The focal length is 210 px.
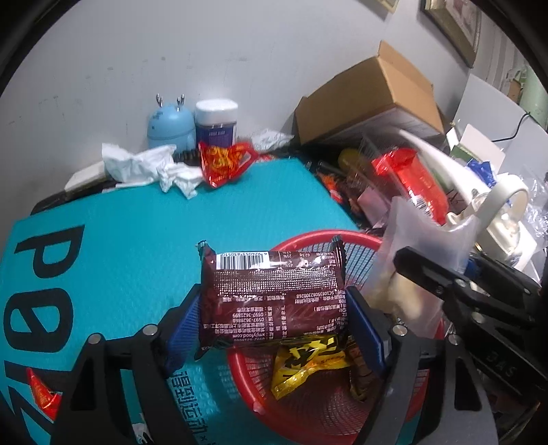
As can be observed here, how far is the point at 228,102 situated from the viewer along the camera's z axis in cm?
30.7

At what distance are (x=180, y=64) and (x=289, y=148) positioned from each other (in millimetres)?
289

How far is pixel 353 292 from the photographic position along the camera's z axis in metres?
0.099

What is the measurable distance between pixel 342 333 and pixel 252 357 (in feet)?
0.208

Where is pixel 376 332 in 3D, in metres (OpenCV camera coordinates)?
(0.042, 0.040, 0.070)

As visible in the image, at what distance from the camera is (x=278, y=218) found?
0.268 metres

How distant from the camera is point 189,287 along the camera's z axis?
191mm

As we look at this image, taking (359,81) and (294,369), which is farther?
(359,81)

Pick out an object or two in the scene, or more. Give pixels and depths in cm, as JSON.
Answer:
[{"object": "brown pack", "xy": [274, 294], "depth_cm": 9.5}, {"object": "yellow pack", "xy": [301, 366], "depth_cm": 12.2}]

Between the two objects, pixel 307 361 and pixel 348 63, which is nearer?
pixel 307 361

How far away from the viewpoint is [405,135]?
0.259 m

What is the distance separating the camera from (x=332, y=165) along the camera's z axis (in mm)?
398

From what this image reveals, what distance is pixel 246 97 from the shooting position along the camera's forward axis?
0.336 metres

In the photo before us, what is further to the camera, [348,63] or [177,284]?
[348,63]

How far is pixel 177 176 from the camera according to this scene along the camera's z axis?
0.852ft

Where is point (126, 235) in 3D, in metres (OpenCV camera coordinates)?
(-0.180, 0.005, 0.213)

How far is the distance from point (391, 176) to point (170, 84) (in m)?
0.387

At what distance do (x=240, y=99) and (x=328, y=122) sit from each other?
169 mm
